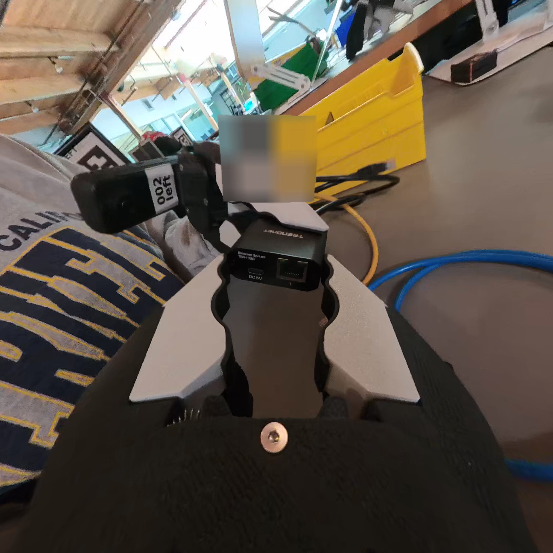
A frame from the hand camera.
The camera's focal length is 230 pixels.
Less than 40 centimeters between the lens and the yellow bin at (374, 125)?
yes

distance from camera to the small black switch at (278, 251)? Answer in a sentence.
Its depth is about 12.4 centimeters.

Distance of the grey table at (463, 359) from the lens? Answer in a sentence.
It's 14.5 centimeters away.

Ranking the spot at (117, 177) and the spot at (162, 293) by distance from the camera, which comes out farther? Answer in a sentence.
The spot at (162, 293), it's more distant.

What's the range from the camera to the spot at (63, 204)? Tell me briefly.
Roughly 27.7 centimeters.

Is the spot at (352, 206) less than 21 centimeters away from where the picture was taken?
no

